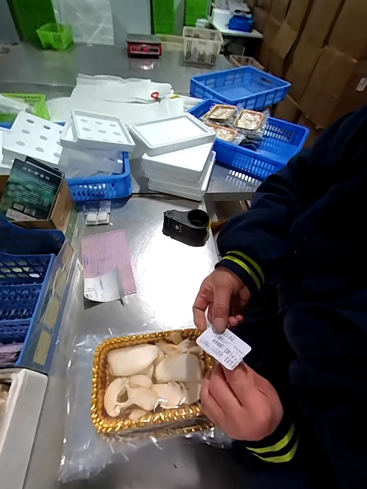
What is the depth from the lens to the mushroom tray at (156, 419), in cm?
34.8
